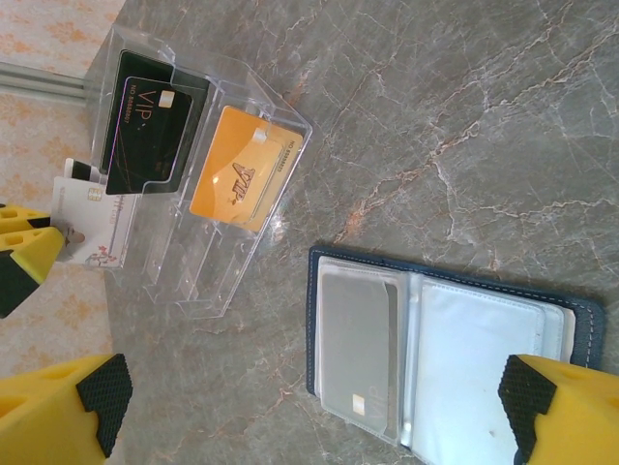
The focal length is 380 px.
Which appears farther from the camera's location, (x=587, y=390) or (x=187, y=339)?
(x=187, y=339)

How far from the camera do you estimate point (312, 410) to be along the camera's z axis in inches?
10.51

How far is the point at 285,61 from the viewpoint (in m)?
0.266

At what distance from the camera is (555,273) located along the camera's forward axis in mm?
154

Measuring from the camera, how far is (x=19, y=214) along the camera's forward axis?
285mm

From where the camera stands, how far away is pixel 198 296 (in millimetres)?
362

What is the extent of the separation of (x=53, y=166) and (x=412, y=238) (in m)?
0.695

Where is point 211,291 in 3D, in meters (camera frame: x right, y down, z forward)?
(-0.096, 0.058, 0.356)

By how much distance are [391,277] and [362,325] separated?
3.6 centimetres

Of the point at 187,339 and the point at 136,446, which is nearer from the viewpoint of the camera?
the point at 187,339

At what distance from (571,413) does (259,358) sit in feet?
0.877

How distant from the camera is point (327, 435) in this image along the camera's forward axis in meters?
0.258

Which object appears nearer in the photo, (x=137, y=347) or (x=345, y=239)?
(x=345, y=239)

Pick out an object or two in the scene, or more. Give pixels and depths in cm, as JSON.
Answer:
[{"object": "black card", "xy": [155, 121], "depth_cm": 24.2}, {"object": "orange card", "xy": [247, 174], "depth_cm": 26.2}]

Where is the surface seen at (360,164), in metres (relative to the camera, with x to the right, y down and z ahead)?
(0.028, -0.038, 0.224)

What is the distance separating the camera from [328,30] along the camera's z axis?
235 mm

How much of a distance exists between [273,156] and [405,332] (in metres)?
0.142

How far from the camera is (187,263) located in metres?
0.336
